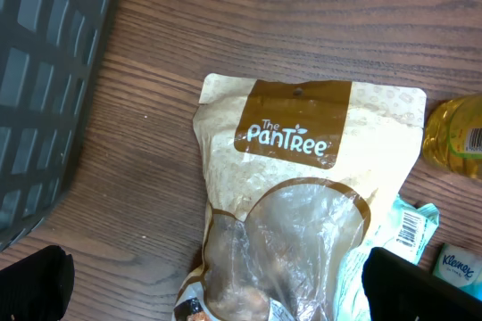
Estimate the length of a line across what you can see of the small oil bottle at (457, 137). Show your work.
True span ≈ 5.7 cm
Opposite edges: (457, 98), (457, 172)
Apparent span = 172 - 98 = 74 px
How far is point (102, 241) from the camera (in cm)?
26.0
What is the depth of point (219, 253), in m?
0.205
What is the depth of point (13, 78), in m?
0.130
